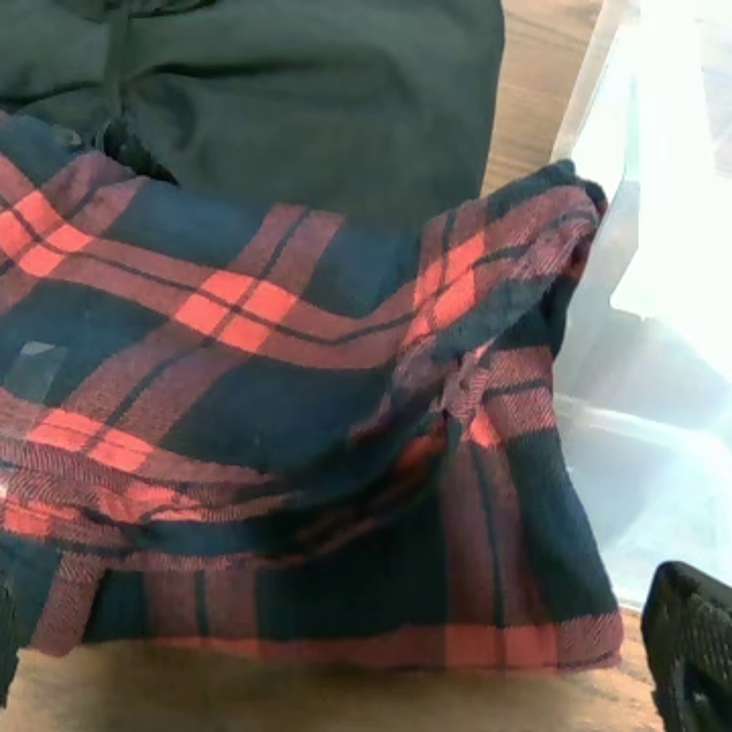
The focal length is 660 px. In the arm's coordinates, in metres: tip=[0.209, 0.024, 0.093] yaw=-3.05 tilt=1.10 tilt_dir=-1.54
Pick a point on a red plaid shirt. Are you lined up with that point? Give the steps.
Red plaid shirt: pixel (147, 389)
Spot straight below the gripper: (267, 718)
Offset right in the picture ~ -0.040 m
Offset up in the picture ~ 0.076 m
Picture right, in the arm's axes = (cos(yaw), sin(yaw)) = (cos(-3.05), sin(-3.05)) = (-0.996, -0.091)
Picture up, in the arm's axes = (-sin(yaw), cos(yaw)) = (0.091, -0.996)
Move = offset right * picture right + offset up * picture up = -0.040 * (-0.996, -0.091) + 0.076 * (0.091, -0.996) = (0.047, -0.072) m
Goal = tip + move = (0.209, 0.024) + (0.047, -0.072) = (0.256, -0.048) m
Distance to move = sqrt(0.047**2 + (-0.072)**2) = 0.086 m
Lined up (within 0.02 m)? 0.086 >= 0.02, so no
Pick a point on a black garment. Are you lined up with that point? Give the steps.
Black garment: pixel (310, 102)
Spot straight below the gripper: (267, 718)
Offset right in the picture ~ 0.004 m
Offset up in the picture ~ 0.214 m
Picture right, in the arm's axes = (cos(yaw), sin(yaw)) = (cos(-3.05), sin(-3.05)) = (-0.996, -0.091)
Picture up, in the arm's axes = (-sin(yaw), cos(yaw)) = (0.091, -0.996)
Move = offset right * picture right + offset up * picture up = 0.004 * (-0.996, -0.091) + 0.214 * (0.091, -0.996) = (0.015, -0.214) m
Goal = tip + move = (0.209, 0.024) + (0.015, -0.214) = (0.224, -0.190) m
Distance to move = sqrt(0.015**2 + (-0.214)**2) = 0.215 m
Lined up (within 0.02 m)? 0.215 >= 0.02, so no
